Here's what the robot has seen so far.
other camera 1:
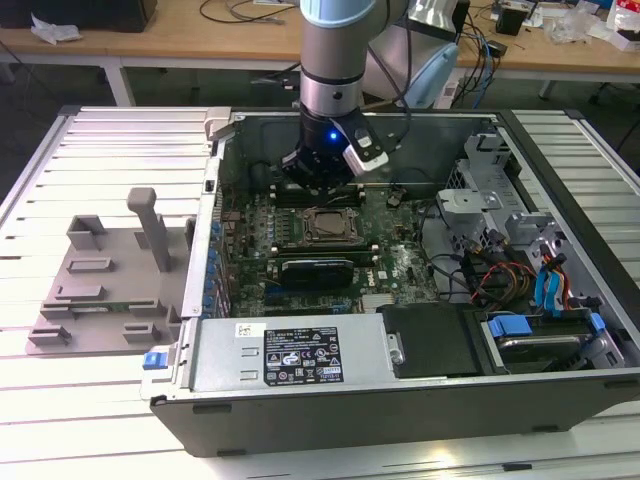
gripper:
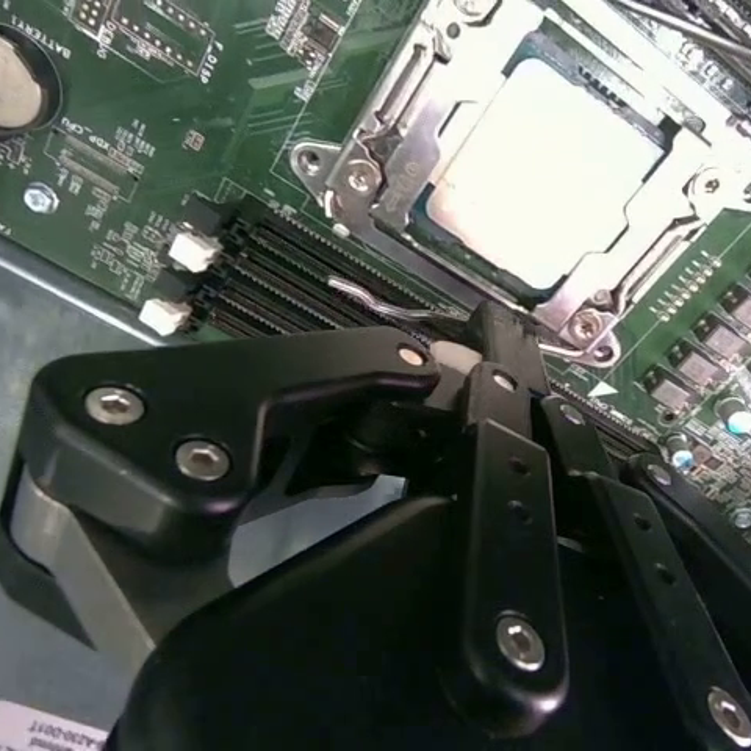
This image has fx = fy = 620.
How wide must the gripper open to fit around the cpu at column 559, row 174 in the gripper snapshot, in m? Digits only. 0.044
